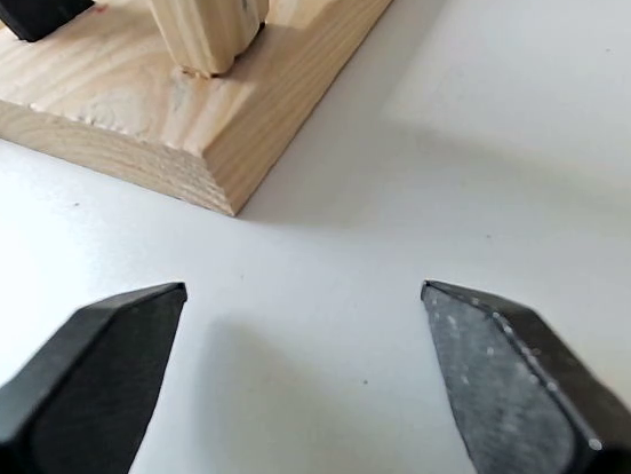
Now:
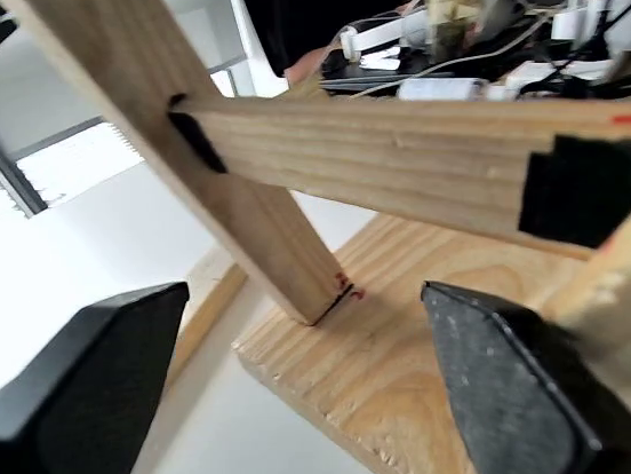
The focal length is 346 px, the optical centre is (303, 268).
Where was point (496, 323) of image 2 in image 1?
on the gripper
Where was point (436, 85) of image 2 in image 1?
out of view
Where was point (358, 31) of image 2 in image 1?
out of view
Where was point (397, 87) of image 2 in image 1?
out of view
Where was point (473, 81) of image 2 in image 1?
out of view
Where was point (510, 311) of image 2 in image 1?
on the gripper
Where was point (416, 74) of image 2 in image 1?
out of view
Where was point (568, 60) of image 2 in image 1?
out of view
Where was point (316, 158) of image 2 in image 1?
out of view
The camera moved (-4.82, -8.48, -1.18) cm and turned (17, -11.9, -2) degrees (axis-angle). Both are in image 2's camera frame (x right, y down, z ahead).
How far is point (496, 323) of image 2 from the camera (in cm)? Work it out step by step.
Same point in image 1: it moves with the camera, so can't triangulate
Depth ≈ 6.4 cm
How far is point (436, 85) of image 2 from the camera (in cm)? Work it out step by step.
Same point in image 1: out of view, so can't triangulate
Depth ≈ 42.4 cm
